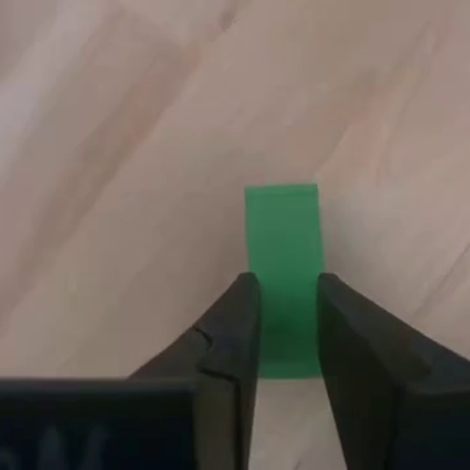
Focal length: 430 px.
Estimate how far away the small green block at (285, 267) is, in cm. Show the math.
Physical size ≈ 4.8 cm
Edge pixels: (281, 186), (292, 379)
Size in pixels = √((292 - 281)² + (379 - 186)²) = 193 px
Distance = focal length · physical size / size in pixels = 430 · 4.8 / 193 = 10.7 cm
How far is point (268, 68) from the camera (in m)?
0.124
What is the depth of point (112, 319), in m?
0.126
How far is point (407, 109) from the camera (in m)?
0.121
